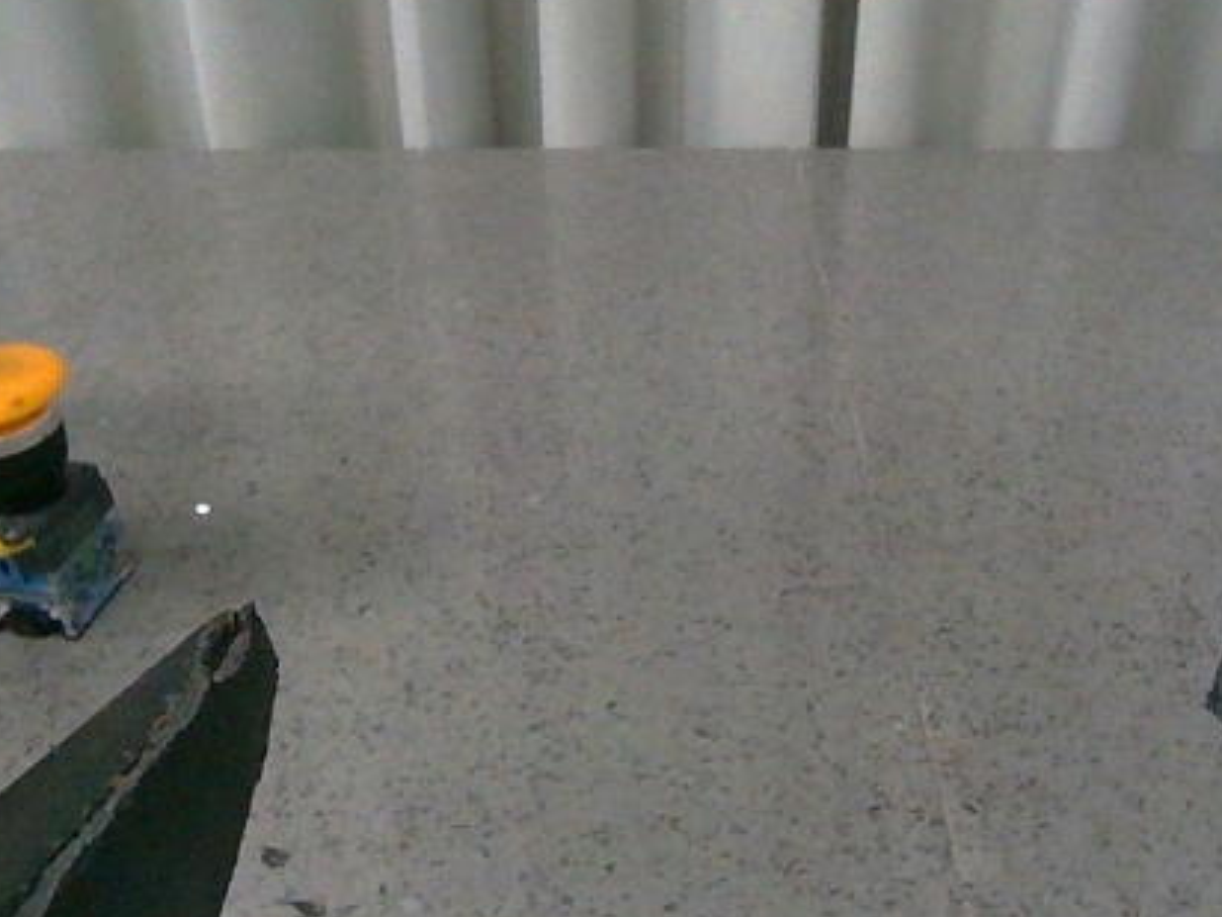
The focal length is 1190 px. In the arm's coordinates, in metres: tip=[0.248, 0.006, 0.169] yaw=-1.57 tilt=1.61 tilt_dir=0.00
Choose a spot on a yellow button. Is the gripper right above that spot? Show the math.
Yellow button: pixel (10, 479)
Where the gripper would land: below the picture
Offset right in the picture ≈ -0.168 m
Offset up in the picture ≈ 0.179 m
Picture right, in the arm's axes = (cos(yaw), sin(yaw)) = (cos(-1.57), sin(-1.57)) = (0.001, -1.000)
Picture up, in the arm's axes = (-sin(yaw), cos(yaw)) = (1.000, 0.001)
Move = offset right × picture right + offset up × picture up = -0.168 × (0.001, -1.000) + 0.179 × (1.000, 0.001) = (0.179, 0.168) m
New position = tip + move = (0.248, 0.006) + (0.179, 0.168) = (0.427, 0.174) m
Length of the move = √(0.179² + 0.168²) = 0.245 m
Lined up (within 0.02 m)? 0.245 ≥ 0.02, so no
